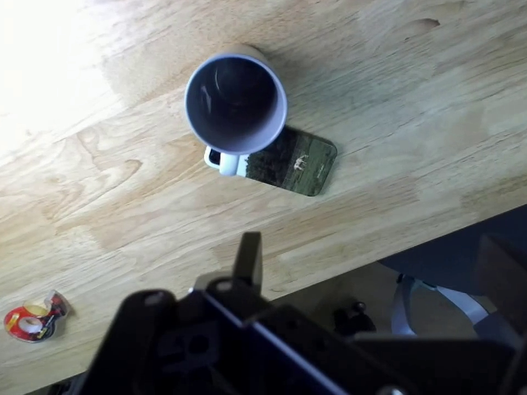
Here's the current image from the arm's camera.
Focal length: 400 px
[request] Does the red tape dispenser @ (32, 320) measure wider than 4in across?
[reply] no
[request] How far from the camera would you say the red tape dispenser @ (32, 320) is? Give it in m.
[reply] 0.552m
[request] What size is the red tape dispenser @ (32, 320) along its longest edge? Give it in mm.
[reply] 86mm
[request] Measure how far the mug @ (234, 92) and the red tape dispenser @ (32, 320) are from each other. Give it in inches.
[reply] 16.6in
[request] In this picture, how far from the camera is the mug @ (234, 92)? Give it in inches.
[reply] 17.4in
